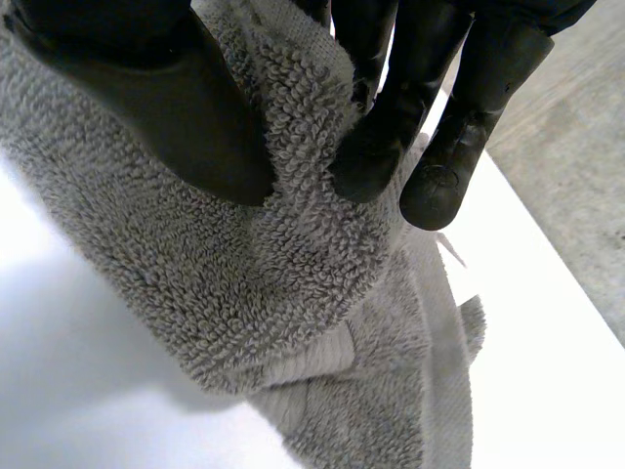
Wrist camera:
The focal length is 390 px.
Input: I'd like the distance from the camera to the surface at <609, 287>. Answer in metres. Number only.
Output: 0.517
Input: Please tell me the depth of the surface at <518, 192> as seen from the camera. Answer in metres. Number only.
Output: 0.585
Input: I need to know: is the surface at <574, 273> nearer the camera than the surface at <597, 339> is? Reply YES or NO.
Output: NO
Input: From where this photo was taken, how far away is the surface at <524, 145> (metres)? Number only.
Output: 0.573
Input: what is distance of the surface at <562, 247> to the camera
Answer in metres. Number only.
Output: 0.551
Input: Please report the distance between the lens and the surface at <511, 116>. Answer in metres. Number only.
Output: 0.583
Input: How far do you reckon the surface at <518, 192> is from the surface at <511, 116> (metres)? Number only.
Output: 0.117
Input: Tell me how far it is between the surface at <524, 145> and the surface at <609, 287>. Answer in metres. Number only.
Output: 0.230
